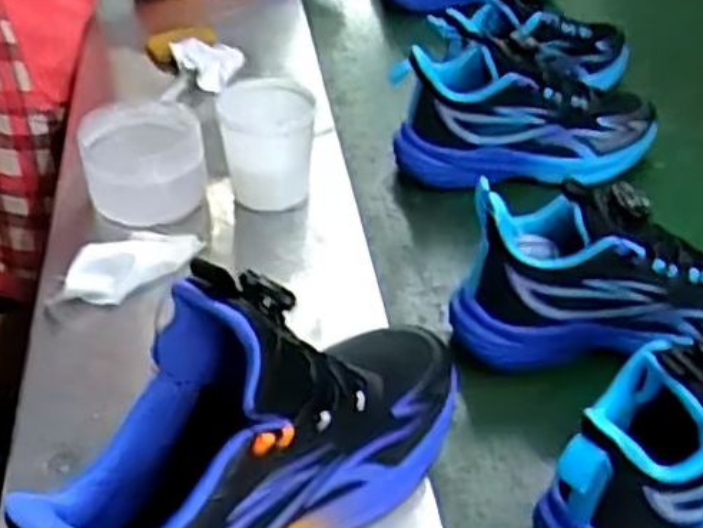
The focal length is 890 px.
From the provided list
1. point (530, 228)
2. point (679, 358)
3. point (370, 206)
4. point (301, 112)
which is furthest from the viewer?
point (370, 206)

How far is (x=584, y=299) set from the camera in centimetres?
55.5

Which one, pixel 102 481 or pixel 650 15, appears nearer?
pixel 102 481

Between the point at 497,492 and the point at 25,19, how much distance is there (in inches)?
25.39

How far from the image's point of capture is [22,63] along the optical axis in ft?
2.79

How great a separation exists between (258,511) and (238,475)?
25mm

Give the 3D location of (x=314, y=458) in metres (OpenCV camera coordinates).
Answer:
(-0.017, 0.090, 0.408)

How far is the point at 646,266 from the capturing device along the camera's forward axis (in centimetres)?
54.3

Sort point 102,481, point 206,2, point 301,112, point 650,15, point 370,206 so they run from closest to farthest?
1. point 102,481
2. point 301,112
3. point 370,206
4. point 206,2
5. point 650,15

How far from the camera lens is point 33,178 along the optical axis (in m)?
0.93

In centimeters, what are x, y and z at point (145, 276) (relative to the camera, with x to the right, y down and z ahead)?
(-14.5, 0.9, 62.6)

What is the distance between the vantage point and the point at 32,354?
57.3 centimetres

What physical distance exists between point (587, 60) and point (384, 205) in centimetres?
27.0

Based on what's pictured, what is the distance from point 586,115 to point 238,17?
1.457 feet

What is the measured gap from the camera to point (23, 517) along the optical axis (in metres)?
0.33

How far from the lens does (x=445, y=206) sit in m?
0.75

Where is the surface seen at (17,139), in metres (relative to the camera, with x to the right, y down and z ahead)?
(-0.334, -0.124, 0.898)

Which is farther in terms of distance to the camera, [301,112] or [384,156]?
[384,156]

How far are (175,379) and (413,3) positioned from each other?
2.571 feet

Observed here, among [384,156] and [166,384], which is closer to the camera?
[166,384]

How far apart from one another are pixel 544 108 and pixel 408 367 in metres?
0.32

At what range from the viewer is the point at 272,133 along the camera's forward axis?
2.141ft

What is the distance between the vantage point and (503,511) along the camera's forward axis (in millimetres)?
502
